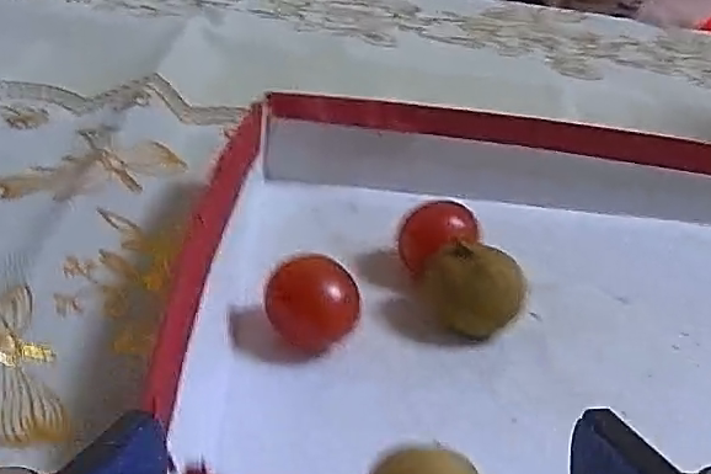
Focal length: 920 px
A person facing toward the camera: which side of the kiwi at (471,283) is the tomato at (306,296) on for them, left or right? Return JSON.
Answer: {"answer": "right"}
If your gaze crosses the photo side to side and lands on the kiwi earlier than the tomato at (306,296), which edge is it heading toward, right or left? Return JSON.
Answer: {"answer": "left"}
